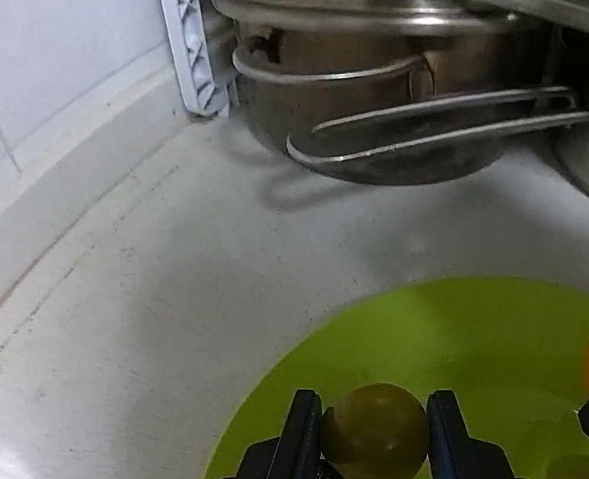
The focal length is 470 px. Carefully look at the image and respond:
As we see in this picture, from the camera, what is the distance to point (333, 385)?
0.168 metres

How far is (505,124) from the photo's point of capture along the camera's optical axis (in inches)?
7.16

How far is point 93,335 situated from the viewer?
0.715 ft

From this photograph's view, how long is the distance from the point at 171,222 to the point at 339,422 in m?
0.188

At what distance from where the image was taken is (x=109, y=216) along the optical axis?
0.277 m

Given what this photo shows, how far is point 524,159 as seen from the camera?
0.269 m

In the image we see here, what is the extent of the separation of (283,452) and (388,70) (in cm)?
15.5

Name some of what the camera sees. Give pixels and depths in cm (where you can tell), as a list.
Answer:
- white counter (75, 339): 21.7 cm
- green plate (273, 416)
- green fruit (376, 436): 10.0 cm
- rack (196, 19): 26.4 cm

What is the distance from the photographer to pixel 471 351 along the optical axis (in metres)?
0.173

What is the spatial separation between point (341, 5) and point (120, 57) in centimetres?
16.7

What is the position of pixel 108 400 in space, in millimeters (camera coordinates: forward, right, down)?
(192, -87, 70)

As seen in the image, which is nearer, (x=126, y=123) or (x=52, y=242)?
(x=52, y=242)

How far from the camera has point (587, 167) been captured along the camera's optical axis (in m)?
0.231

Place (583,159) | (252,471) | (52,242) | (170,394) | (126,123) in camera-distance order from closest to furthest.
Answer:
(252,471) → (170,394) → (583,159) → (52,242) → (126,123)

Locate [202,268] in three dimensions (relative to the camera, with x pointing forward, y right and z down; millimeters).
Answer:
(238, -48, 14)

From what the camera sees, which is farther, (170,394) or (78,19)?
(78,19)

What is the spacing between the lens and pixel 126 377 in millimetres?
199

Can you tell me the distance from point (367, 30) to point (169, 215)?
0.154m
